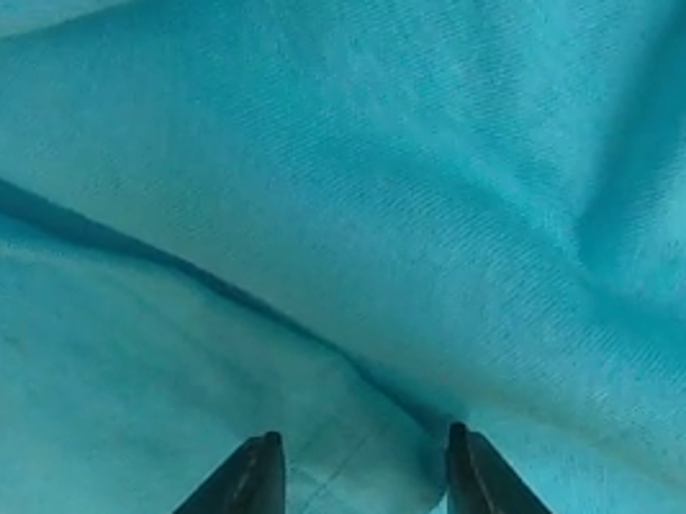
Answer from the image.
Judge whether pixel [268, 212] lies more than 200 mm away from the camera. No.
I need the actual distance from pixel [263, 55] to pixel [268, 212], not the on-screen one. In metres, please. About 0.019 m.
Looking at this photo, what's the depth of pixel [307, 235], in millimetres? Its depth is about 125 mm.
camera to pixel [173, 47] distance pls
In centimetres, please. Looks like 12.1 cm.
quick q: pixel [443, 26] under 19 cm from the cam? Yes.
